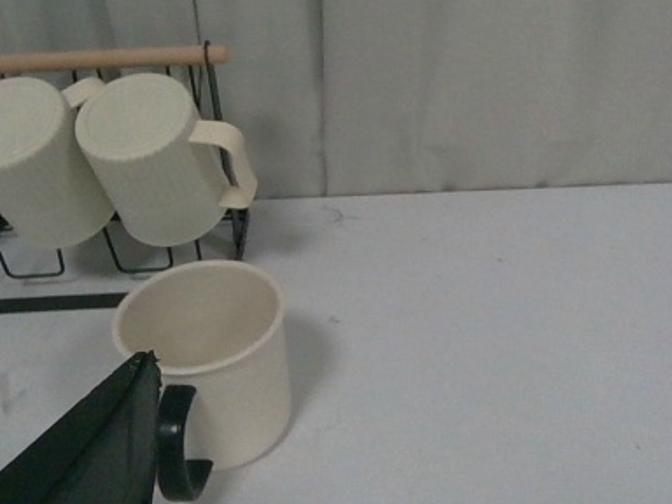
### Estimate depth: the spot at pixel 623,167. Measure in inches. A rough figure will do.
The camera depth at the spot at pixel 623,167 is 25 inches.

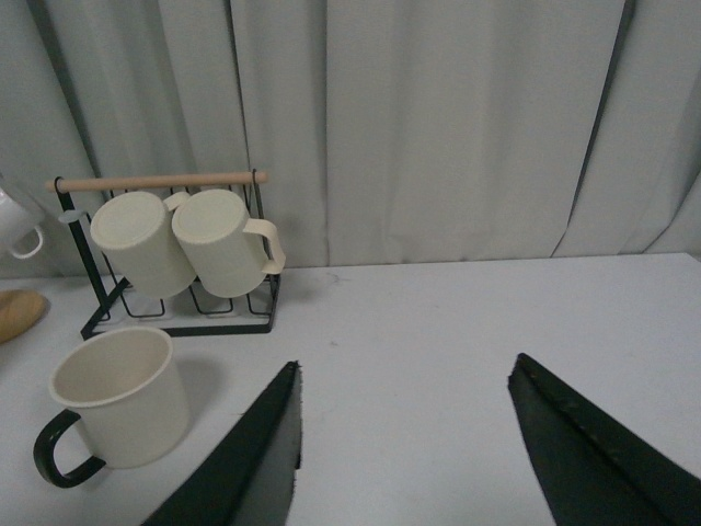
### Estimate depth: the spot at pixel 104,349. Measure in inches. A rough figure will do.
The camera depth at the spot at pixel 104,349 is 15 inches.

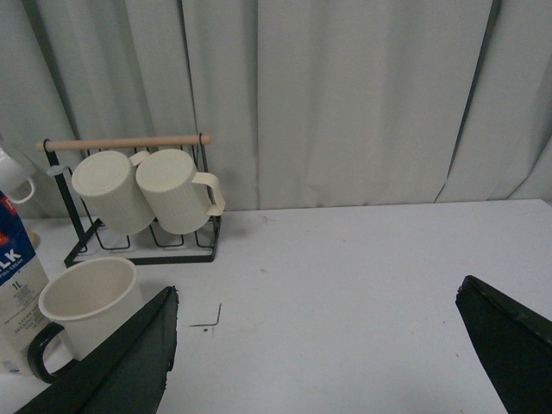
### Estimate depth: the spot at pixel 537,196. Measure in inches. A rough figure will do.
The camera depth at the spot at pixel 537,196 is 26 inches.

